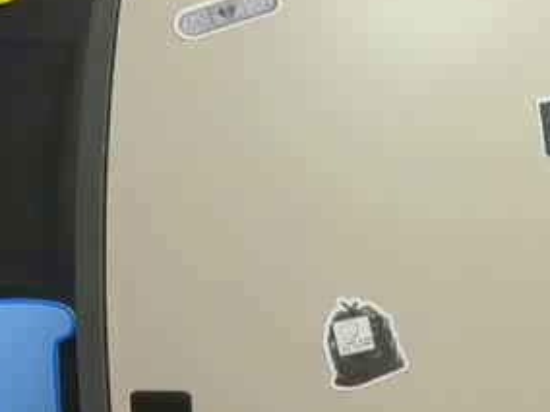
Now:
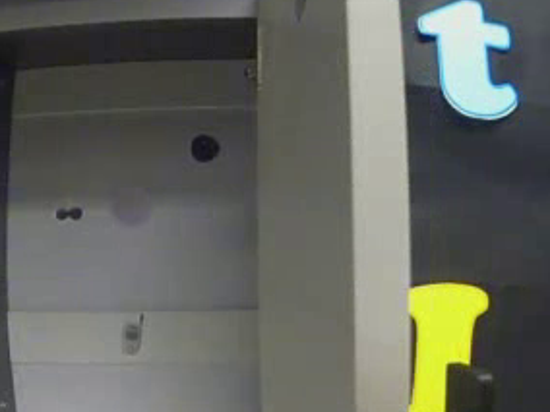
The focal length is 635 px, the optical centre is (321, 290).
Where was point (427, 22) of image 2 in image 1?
out of view
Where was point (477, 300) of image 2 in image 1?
out of view
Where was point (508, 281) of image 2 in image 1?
out of view
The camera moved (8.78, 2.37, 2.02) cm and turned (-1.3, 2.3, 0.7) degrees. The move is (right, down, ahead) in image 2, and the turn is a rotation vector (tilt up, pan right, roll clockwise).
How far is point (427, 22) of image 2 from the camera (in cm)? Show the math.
Match in image 1: out of view, so can't triangulate
Estimated depth ≈ 39.1 cm
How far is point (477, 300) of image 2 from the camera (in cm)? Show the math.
Match in image 1: out of view, so can't triangulate
Estimated depth ≈ 39.8 cm
